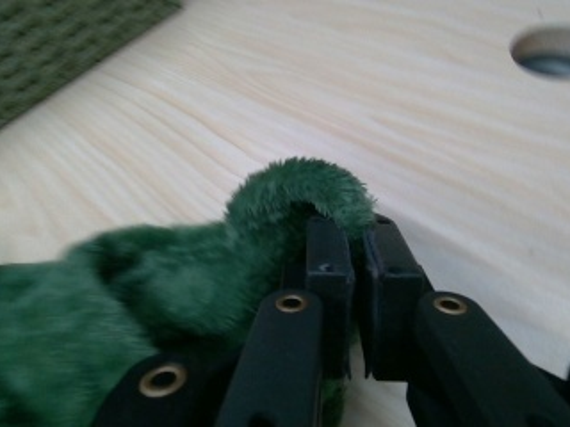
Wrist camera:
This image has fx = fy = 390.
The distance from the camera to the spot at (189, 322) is 12.4 centimeters.
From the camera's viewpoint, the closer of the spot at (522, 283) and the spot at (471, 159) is the spot at (522, 283).
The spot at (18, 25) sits 27.4 centimeters from the camera.
